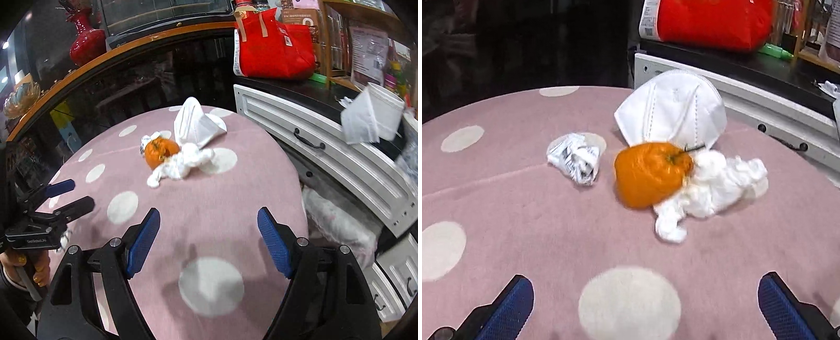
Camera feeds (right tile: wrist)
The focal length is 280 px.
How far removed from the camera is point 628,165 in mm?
233

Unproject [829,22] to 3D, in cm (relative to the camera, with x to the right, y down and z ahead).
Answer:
(48.3, -38.7, 50.3)

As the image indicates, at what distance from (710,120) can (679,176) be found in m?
0.089

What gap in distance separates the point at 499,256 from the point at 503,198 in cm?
7.1

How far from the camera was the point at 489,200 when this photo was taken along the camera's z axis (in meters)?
0.258

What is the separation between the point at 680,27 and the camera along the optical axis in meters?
0.567

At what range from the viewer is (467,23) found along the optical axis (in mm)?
1087

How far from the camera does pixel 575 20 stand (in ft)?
3.833

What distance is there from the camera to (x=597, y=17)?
1105mm

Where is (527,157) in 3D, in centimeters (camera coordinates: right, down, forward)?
(-12.2, -1.6, 31.6)

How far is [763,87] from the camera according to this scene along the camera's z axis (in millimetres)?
503

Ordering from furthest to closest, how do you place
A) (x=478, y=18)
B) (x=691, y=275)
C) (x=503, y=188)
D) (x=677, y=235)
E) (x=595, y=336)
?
(x=478, y=18) > (x=503, y=188) > (x=677, y=235) > (x=691, y=275) > (x=595, y=336)

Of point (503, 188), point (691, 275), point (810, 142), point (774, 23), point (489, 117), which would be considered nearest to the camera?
point (691, 275)

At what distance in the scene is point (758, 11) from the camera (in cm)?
51.3

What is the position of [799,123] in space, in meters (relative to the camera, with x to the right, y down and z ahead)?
(0.323, -0.097, 0.470)

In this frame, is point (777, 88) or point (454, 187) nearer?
point (454, 187)

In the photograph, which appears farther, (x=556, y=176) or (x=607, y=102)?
(x=607, y=102)

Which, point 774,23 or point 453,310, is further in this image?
point 774,23

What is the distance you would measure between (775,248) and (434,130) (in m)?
0.503

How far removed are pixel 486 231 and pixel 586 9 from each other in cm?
117.8

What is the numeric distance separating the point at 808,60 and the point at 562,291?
72.1 centimetres

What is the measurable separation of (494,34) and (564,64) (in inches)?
15.09

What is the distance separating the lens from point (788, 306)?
0.076m
